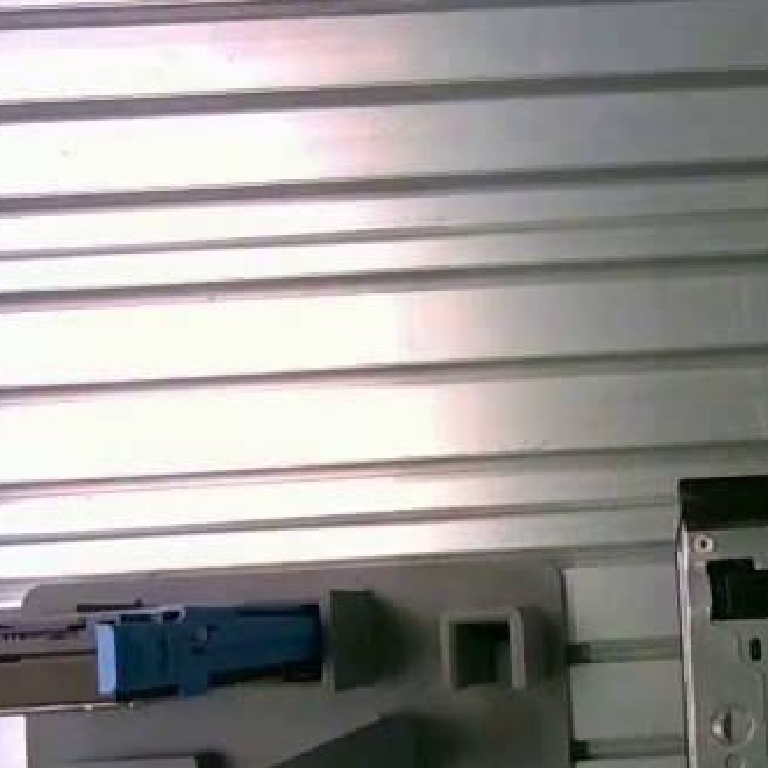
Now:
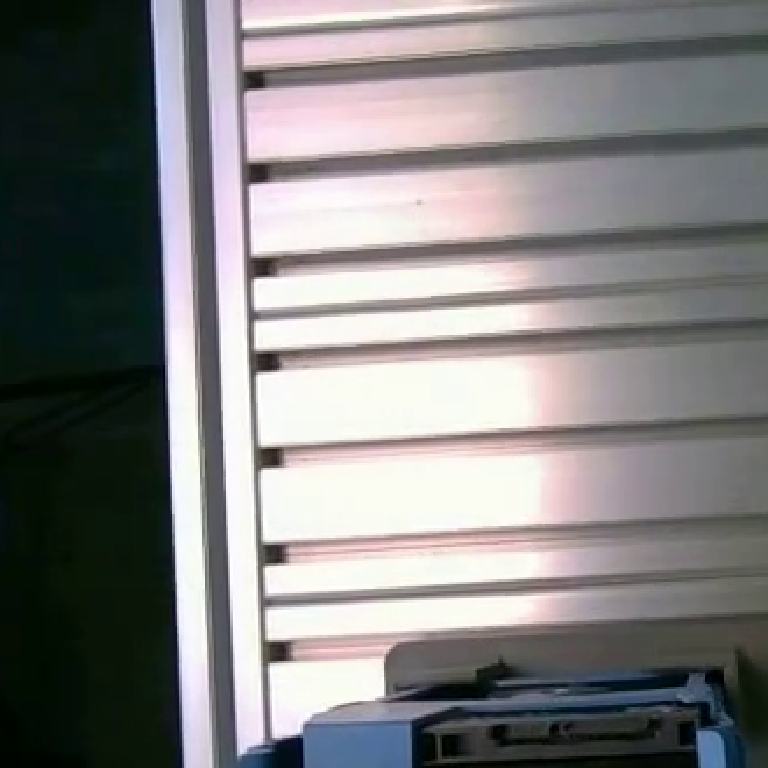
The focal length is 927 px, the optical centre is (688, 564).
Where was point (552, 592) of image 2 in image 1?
[207, 536]
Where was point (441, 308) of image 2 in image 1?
[101, 259]
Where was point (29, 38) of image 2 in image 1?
out of view
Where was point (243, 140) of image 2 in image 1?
out of view
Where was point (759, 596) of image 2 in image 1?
[403, 541]
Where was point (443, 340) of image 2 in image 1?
[103, 291]
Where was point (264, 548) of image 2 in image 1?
out of view
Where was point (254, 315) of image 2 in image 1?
out of view
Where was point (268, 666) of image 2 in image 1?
out of view
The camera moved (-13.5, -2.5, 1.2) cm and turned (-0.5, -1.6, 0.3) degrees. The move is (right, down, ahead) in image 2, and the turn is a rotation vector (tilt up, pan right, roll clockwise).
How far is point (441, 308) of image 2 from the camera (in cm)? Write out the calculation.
Match in image 1: (101, 259)
Lens distortion: too large to triangulate
Depth ~ 37.7 cm
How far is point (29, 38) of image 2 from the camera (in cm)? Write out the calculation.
Match in image 1: out of view, so can't triangulate
Depth ~ 124.6 cm
